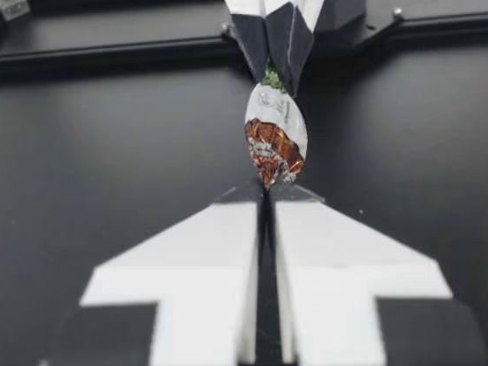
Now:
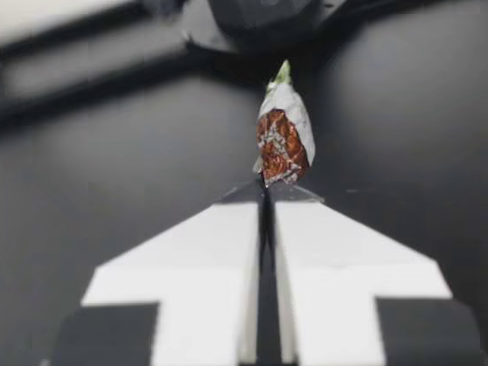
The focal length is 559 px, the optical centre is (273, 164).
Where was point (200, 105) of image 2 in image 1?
[224, 98]
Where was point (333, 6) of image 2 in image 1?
[375, 29]
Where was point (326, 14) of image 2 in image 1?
[367, 35]
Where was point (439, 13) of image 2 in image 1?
[478, 58]
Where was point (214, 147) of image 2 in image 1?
[231, 143]
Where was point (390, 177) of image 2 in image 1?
[403, 211]
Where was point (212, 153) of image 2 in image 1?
[229, 149]
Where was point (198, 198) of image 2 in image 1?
[207, 191]
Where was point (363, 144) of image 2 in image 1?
[381, 172]
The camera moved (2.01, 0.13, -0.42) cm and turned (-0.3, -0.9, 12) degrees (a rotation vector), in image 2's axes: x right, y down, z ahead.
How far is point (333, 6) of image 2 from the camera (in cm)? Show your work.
Same point in image 1: (375, 29)
Lens distortion: small
Without the rotation = (375, 29) rotated by (0.3, 0.9, -12) degrees = (353, 6)
Disparity in x = 353 - 333 = 20 px
Pixels from centre = 353 - 273 = 80 px
Depth = (focal length · move right - pixels from centre · move ahead) / disparity = (559 · 2.01 - 80 · (-0.42)) / 20 = (1123.59 - (-33.6)) / 20 = 1157.19 / 20 = 57.9 cm
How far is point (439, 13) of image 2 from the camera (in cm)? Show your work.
Same point in image 1: (478, 58)
Lens distortion: small
Without the rotation = (478, 58) rotated by (0.3, 0.9, -12) degrees = (461, 13)
Disparity in x = 461 - 439 = 22 px
Pixels from centre = 461 - 273 = 188 px
Depth = (focal length · move right - pixels from centre · move ahead) / disparity = (559 · 2.01 - 188 · (-0.42)) / 22 = (1123.59 - (-78.96)) / 22 = 1202.55 / 22 = 54.7 cm
